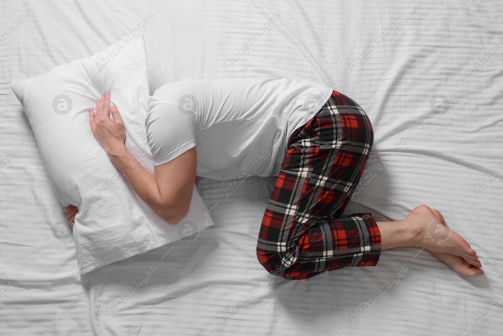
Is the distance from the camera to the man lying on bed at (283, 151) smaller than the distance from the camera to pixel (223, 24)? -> Yes
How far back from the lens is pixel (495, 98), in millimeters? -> Depth: 1555 millimeters.
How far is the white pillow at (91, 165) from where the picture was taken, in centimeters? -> I'd estimate 133.2 centimeters.
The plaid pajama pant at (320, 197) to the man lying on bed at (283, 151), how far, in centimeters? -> Best guess: 20.0 centimeters.
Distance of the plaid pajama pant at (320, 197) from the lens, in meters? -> Around 1.358 meters.
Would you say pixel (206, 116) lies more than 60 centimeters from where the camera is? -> Yes
